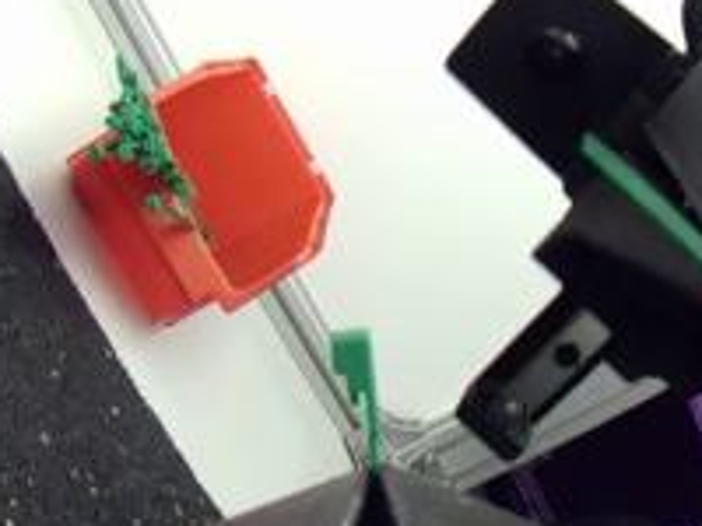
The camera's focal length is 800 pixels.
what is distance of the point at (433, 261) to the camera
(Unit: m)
Roughly 0.817 m from the viewpoint.
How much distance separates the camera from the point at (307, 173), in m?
Roughly 0.675 m from the viewpoint.
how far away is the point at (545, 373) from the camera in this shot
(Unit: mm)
About 194 mm.
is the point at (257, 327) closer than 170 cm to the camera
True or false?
true
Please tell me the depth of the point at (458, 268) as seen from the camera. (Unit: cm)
Maybe 81.7 cm.
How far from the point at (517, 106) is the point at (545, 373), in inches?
Somewhere around 2.7 in.
